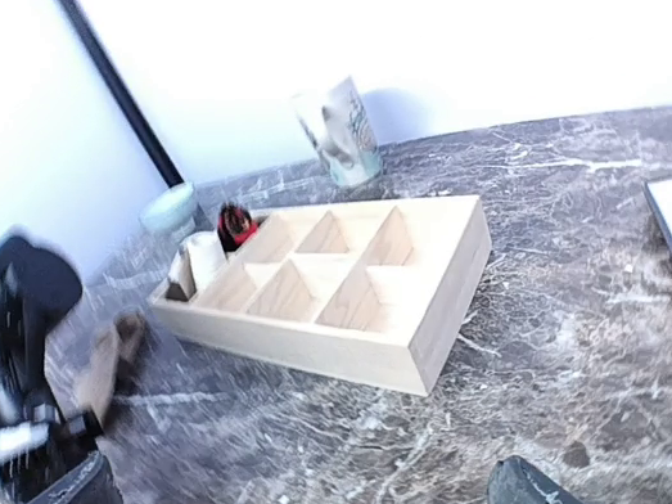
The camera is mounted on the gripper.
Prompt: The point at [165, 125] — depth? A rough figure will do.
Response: approx. 90 centimeters

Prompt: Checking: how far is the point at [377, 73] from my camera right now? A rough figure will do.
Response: approx. 63 centimeters

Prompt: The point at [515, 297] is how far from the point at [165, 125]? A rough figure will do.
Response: approx. 84 centimeters

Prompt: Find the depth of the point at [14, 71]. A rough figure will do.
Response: approx. 67 centimeters

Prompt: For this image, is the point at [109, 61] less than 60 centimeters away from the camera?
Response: nope

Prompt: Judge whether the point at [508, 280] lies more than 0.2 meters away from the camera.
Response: yep

